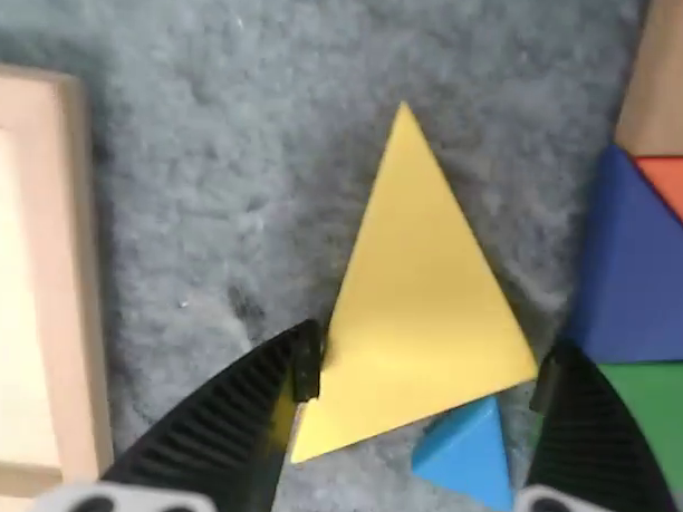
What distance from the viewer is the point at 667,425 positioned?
120 millimetres

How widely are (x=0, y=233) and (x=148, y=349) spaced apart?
42 millimetres

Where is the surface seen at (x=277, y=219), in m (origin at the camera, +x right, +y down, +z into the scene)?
(-0.014, -0.008, 0.109)

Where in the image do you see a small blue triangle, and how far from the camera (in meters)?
(467, 451), 0.130 meters

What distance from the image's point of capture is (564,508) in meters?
0.071

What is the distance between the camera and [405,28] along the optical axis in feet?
0.299

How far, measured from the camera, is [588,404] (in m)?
0.093

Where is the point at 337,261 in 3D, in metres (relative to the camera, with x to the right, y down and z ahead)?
(-0.001, 0.001, 0.114)

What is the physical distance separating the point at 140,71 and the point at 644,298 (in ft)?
0.364

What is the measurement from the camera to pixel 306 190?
10.6 cm

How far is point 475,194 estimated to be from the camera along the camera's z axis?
4.12 inches

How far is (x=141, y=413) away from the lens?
13.9 centimetres

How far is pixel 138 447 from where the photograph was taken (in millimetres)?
84

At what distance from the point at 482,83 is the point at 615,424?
6.6 cm

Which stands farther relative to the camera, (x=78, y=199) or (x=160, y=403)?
(x=160, y=403)

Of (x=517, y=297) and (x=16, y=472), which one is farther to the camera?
(x=16, y=472)
